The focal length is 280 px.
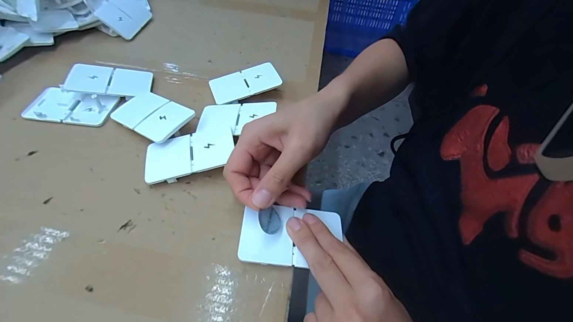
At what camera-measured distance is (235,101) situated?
1.118ft

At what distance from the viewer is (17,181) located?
0.26 meters

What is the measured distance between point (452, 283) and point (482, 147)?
135mm

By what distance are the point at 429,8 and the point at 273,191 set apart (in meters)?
0.29

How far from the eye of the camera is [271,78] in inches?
13.84

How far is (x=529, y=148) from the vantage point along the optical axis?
19.9 cm

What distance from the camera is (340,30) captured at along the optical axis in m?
1.82

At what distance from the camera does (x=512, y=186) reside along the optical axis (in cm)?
19.6

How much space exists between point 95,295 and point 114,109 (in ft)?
0.68

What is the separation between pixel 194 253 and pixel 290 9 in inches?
19.84

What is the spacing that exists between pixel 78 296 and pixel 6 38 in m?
0.37

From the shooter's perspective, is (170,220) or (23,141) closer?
(170,220)

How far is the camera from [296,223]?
0.23 meters

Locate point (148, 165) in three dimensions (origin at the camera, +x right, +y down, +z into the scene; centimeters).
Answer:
(-13.5, 0.4, 27.1)

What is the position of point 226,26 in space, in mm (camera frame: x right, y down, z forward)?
(-104, -232, 479)

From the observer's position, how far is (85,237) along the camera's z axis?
228 millimetres

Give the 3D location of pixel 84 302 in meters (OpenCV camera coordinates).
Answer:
(-0.145, 0.102, 0.200)

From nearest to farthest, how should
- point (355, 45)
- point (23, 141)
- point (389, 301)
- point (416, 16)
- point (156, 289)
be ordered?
point (389, 301) → point (156, 289) → point (23, 141) → point (416, 16) → point (355, 45)

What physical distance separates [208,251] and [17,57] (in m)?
0.37

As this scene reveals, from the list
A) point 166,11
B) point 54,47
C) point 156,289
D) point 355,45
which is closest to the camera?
point 156,289

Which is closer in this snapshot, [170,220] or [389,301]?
[389,301]

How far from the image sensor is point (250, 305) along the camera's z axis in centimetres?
20.6
